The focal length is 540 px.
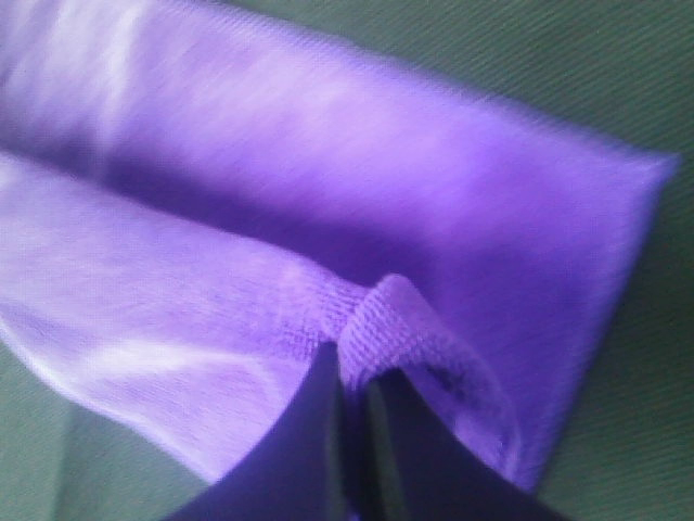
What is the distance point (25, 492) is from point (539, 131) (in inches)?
11.22

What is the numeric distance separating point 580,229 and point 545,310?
0.075 ft

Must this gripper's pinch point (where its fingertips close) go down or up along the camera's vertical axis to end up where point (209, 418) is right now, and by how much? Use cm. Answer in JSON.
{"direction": "down", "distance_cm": 2.6}

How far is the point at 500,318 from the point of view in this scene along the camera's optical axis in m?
0.15

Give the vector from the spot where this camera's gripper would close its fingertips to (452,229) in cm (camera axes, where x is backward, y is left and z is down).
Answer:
(-3.0, -2.9, -3.5)

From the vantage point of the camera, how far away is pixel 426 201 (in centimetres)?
15.4

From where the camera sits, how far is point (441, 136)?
0.15m

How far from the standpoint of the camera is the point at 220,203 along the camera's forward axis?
0.18 m

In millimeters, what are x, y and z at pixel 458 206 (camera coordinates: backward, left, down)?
(-150, -31, -10)

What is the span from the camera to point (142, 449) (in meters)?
0.22

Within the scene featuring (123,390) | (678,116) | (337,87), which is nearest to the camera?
(678,116)

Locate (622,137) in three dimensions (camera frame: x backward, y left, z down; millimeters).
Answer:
(-133, -67, -25)

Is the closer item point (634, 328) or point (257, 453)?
point (257, 453)

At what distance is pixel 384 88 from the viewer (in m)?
0.16

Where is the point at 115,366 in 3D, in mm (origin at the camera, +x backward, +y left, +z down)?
(-190, 81, 43)

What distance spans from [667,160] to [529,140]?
0.03 m

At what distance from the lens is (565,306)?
0.14m

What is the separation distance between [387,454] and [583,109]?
0.10 metres

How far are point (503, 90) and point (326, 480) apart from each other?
0.11 metres

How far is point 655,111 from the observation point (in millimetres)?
129

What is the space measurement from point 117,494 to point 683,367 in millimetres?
221

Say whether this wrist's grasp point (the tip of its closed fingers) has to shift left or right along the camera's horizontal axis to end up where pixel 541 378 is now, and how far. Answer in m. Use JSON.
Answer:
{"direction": "right", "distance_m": 0.051}

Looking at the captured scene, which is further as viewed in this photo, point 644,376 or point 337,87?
point 337,87

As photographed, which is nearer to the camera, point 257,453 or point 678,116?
point 257,453

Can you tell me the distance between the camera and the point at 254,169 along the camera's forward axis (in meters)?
0.18

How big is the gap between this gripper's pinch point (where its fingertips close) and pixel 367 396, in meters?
0.03

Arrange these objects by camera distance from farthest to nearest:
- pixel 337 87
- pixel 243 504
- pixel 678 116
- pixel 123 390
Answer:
pixel 123 390, pixel 337 87, pixel 678 116, pixel 243 504
